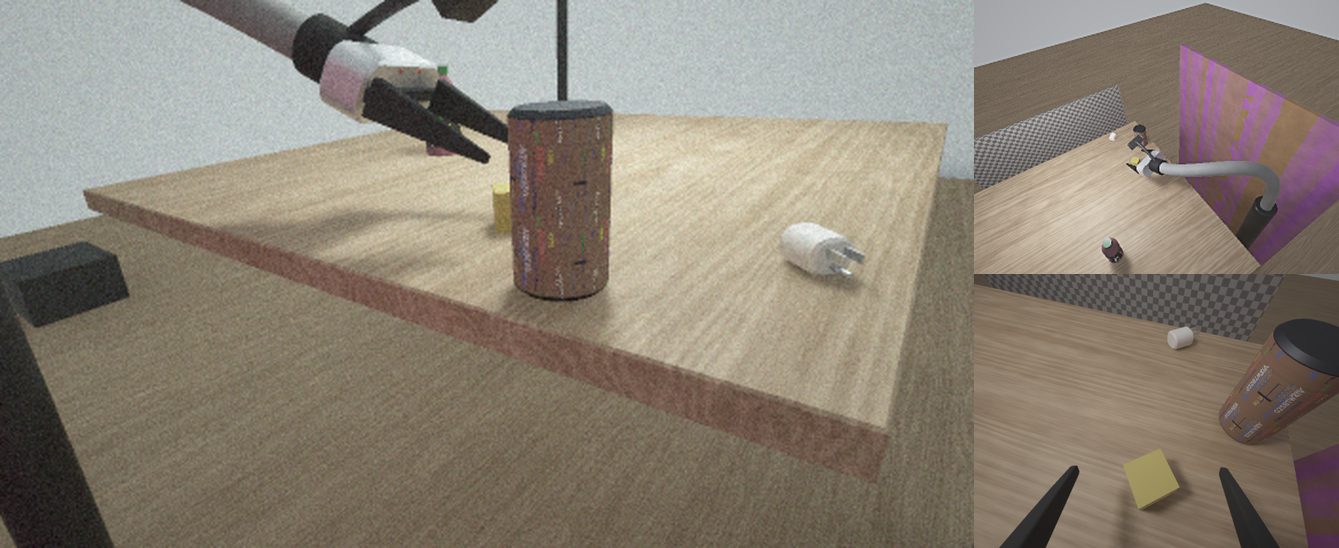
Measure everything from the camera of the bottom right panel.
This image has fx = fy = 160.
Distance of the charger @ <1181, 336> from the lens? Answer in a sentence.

The charger @ <1181, 336> sits about 0.277 m away.

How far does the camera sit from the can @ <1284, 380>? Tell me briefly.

Depth: 0.121 m.

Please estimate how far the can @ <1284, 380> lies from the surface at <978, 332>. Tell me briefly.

Roughly 0.472 m.

